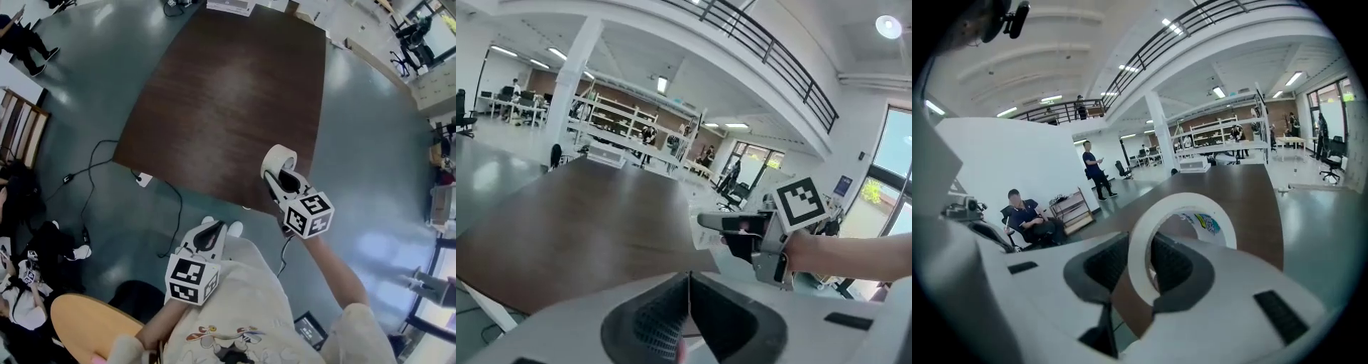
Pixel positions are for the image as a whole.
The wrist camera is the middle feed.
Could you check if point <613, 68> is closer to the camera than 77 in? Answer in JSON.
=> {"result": false}
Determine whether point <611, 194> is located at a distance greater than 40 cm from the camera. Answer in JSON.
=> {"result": true}
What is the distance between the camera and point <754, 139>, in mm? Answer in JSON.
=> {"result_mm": 5625}
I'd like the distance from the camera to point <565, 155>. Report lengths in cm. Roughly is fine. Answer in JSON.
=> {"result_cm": 200}
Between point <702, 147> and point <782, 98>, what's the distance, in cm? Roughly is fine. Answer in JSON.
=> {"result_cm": 370}
